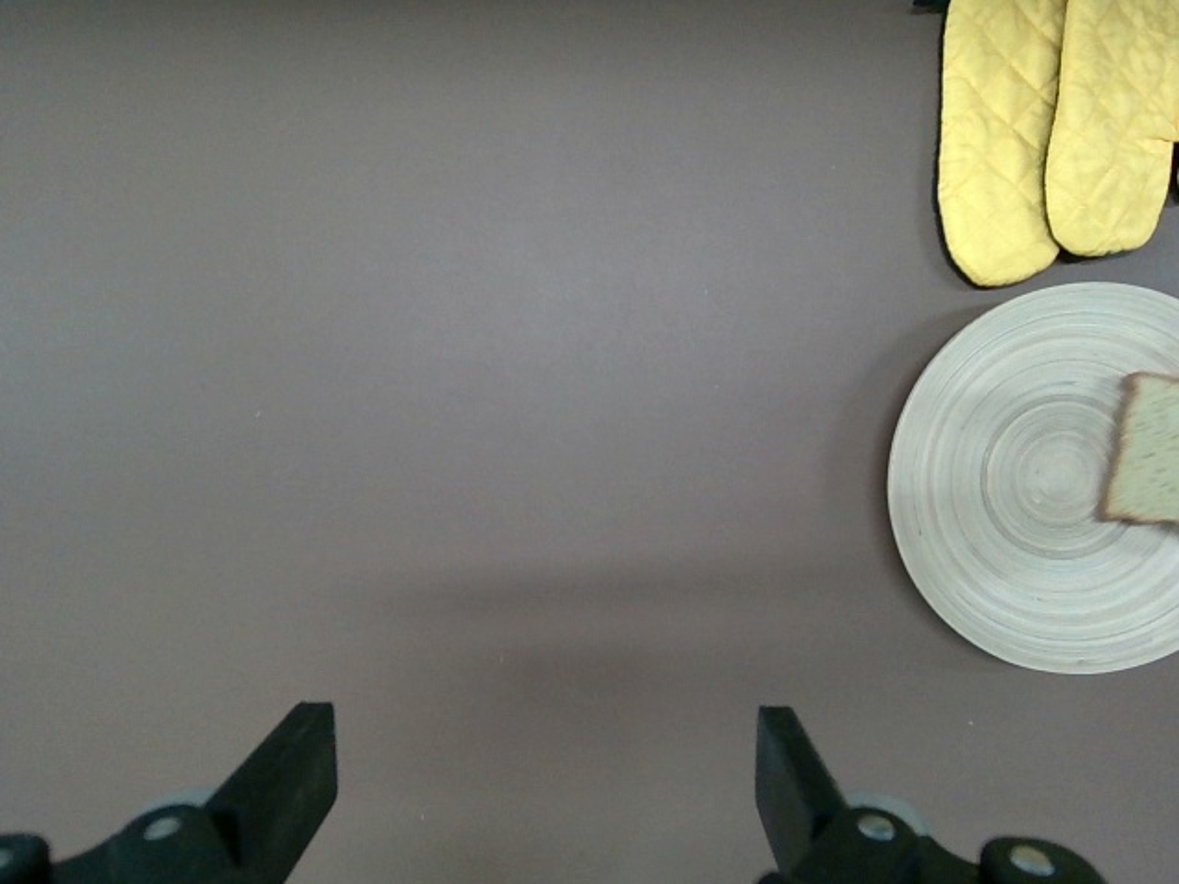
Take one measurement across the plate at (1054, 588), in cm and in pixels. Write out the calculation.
True size ≈ 28.5 cm
Opposite edges: (1033, 293), (1033, 667)
Size in pixels = 667 − 293 = 374 px
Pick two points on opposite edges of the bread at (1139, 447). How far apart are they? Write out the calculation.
True size ≈ 11.7 cm
Opposite edges: (1139, 372), (1139, 523)
Size in pixels = 523 − 372 = 151 px
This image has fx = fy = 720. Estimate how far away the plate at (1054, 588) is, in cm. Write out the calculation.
Distance = focal length × true size / size in pixels = 720 × 28.5 / 374 = 54.9 cm
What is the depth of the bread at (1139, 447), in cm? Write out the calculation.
Distance = focal length × true size / size in pixels = 720 × 11.7 / 151 = 55.8 cm
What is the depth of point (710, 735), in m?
0.585
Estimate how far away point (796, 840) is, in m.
0.120
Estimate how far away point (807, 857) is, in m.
0.101
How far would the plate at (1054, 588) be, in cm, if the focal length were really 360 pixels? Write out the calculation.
Distance = focal length × true size / size in pixels = 360 × 28.5 / 374 = 27.4 cm
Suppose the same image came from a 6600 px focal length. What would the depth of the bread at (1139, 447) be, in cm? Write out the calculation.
Distance = focal length × true size / size in pixels = 6600 × 11.7 / 151 = 511.4 cm
